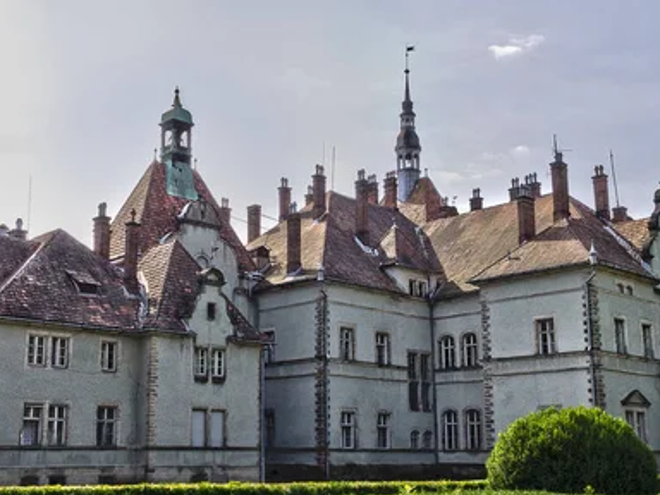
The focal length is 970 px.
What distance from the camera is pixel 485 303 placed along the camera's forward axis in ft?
152

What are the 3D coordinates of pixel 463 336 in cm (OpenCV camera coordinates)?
(674, 448, 4928)

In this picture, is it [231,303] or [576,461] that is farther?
[231,303]

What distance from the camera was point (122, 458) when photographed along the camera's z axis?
124 ft

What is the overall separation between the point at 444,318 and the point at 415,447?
22.0 feet

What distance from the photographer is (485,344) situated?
4584cm

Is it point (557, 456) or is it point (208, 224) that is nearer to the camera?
point (557, 456)

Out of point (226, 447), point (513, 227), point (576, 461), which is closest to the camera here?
point (576, 461)

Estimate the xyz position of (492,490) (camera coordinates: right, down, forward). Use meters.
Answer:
(4.11, 6.15, 24.74)

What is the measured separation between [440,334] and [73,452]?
21087 millimetres

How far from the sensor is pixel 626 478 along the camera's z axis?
85.8 feet

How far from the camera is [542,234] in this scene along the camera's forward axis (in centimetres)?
4614

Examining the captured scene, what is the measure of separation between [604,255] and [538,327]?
14.4 ft

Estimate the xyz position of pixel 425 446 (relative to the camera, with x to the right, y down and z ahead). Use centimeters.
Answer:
(483, 1004, 4947)

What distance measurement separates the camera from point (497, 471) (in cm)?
2721

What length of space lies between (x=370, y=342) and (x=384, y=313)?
1816 millimetres

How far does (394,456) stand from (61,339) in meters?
18.6

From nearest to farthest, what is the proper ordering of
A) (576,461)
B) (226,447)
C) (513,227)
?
1. (576,461)
2. (226,447)
3. (513,227)

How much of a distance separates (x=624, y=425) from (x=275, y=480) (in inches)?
857

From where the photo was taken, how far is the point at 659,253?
47.7m

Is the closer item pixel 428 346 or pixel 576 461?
pixel 576 461

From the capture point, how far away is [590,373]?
137ft

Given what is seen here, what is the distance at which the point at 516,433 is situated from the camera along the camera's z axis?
26.9m
